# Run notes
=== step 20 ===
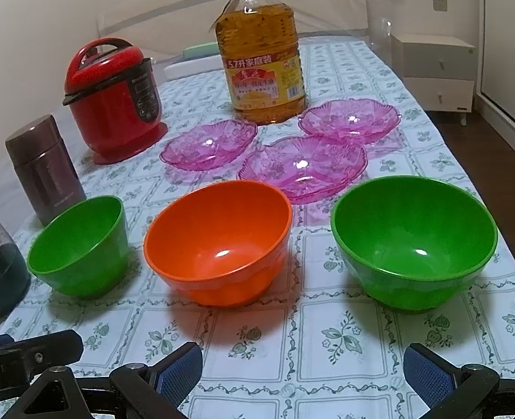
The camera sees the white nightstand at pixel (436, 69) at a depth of 155.3cm.
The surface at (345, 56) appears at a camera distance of 119.0cm.
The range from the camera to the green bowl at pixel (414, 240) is 33.9cm.
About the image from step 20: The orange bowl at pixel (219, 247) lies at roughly 40.1cm from the camera.
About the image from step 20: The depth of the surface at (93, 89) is 67.4cm.
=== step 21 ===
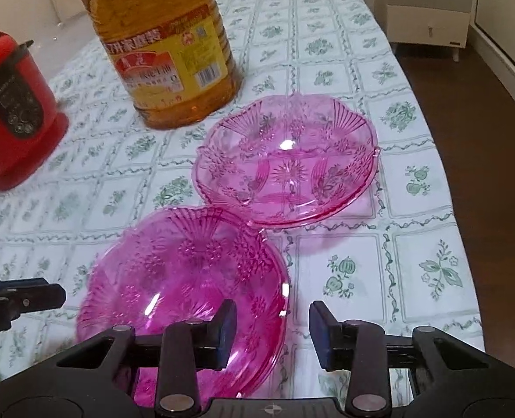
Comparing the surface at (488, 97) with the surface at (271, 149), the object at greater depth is the surface at (488, 97).
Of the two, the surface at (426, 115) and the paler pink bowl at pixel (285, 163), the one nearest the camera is the paler pink bowl at pixel (285, 163).
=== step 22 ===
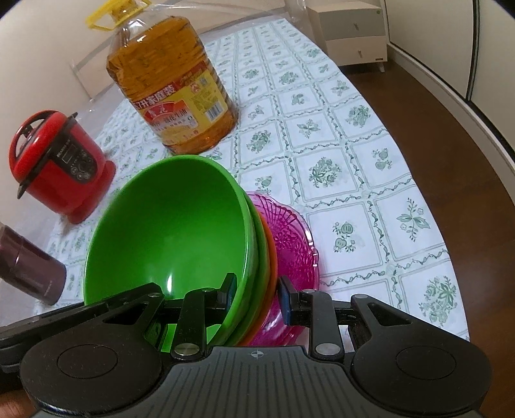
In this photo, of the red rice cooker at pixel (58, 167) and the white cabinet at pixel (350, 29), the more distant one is the white cabinet.
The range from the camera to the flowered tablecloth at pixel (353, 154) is 31.9cm.
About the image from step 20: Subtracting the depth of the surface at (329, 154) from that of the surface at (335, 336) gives -22.5cm.
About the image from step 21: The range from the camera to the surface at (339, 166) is 33.5cm.
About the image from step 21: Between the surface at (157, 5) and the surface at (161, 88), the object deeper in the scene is the surface at (161, 88).
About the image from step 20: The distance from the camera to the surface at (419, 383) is 9.9cm.
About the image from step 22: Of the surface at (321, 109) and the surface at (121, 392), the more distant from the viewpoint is the surface at (321, 109).
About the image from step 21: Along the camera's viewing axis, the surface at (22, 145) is 45.7cm out.
